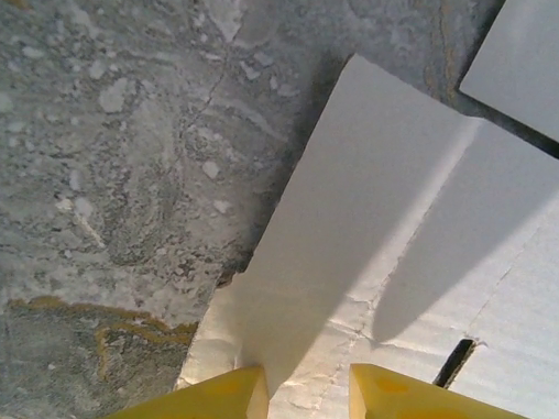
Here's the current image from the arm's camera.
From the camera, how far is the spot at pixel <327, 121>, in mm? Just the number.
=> 76
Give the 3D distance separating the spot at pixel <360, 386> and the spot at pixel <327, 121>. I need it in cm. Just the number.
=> 4.8
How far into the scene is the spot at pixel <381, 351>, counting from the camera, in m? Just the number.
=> 0.097
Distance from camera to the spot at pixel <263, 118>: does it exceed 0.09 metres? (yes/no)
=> no
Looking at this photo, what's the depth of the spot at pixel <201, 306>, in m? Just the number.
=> 0.082
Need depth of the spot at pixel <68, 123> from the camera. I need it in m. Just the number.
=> 0.065
